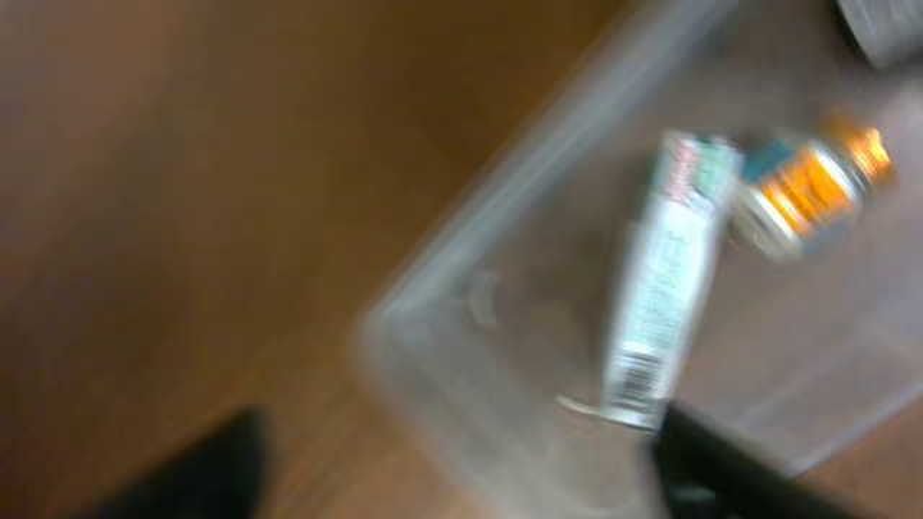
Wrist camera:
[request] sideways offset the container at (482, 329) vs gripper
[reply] 0.4 inches right.
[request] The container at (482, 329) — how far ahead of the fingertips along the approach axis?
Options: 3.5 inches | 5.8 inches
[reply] 5.8 inches
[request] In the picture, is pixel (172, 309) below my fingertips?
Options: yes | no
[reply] no
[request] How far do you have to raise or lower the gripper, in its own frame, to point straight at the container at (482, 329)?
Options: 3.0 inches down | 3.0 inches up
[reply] 3.0 inches down
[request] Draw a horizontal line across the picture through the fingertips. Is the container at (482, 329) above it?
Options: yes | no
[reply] yes
